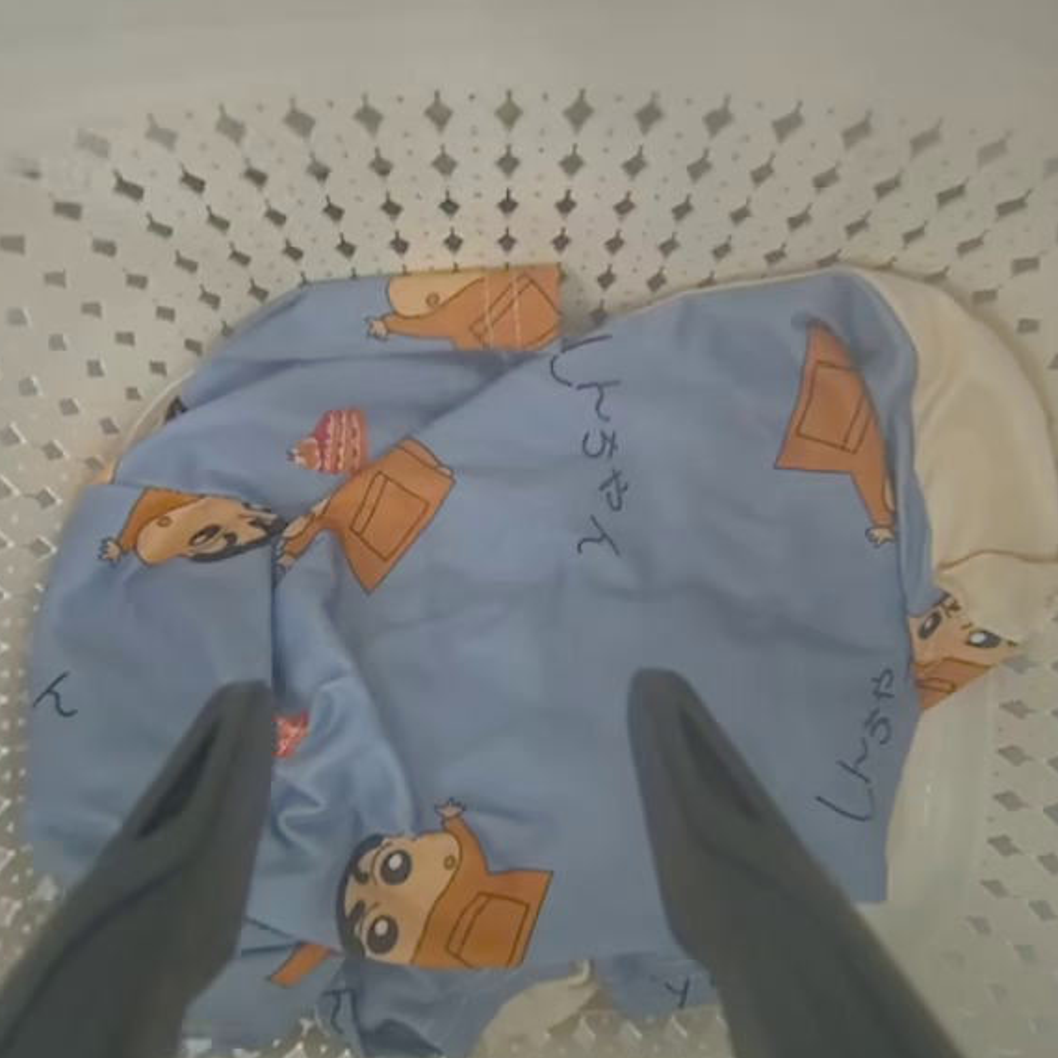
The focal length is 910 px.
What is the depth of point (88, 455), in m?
0.233
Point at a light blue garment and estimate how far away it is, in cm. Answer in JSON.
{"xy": [574, 542], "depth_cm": 23.2}
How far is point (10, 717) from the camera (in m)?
0.215
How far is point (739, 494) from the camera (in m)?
0.225
